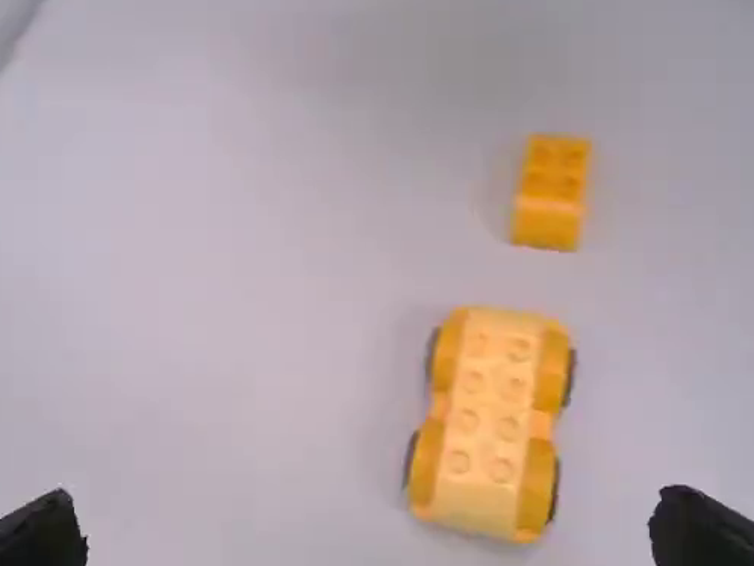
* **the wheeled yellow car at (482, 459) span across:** 5.0 centimetres
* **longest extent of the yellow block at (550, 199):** 5.5 centimetres
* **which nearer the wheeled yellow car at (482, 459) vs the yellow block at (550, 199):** the wheeled yellow car
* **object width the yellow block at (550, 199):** 3.1 centimetres
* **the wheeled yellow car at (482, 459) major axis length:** 8.8 centimetres
